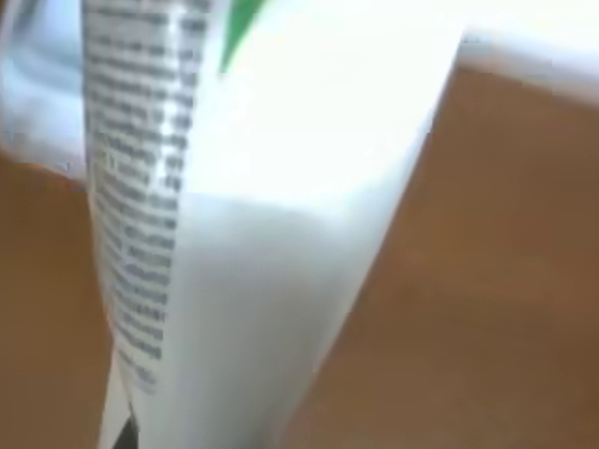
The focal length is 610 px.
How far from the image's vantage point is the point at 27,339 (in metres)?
0.304

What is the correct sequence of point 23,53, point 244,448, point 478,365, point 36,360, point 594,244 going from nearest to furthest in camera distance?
point 244,448
point 23,53
point 36,360
point 478,365
point 594,244

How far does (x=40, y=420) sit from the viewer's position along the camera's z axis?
296 mm

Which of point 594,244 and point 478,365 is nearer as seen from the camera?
point 478,365

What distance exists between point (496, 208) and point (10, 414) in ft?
1.025

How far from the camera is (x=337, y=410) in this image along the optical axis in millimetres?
345

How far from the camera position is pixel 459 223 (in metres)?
0.397

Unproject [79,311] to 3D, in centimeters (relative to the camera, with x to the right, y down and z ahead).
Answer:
(-11.9, 4.8, 31.6)

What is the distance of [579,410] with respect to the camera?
389 millimetres

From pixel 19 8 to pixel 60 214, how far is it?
112mm

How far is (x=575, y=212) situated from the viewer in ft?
1.391

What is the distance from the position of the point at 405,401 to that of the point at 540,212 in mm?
152

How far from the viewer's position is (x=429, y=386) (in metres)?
0.365

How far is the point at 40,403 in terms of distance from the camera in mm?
298

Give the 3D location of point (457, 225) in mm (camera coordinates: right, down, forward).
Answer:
(95, 1, 397)

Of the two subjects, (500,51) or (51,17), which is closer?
(51,17)

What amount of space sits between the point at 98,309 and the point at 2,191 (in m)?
0.086

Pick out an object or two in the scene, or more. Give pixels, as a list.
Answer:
- white tube [231, 249]
